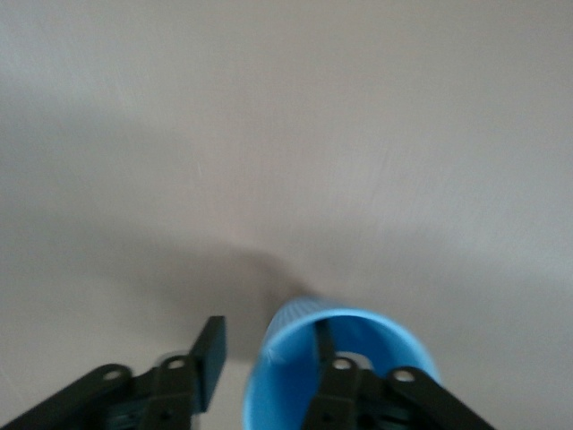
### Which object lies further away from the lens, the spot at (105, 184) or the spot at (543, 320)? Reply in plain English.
Given the spot at (105, 184) and the spot at (543, 320), the farther one from the lens is the spot at (543, 320).

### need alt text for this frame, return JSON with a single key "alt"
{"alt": "Black gripper jaws at the bottom edge of the frame, one reaching into a blue cup"}

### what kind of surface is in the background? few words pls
Plain, light grey surface

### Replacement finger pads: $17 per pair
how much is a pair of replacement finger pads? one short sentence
A pair of replacement finger pads costs $17.

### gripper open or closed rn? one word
Open

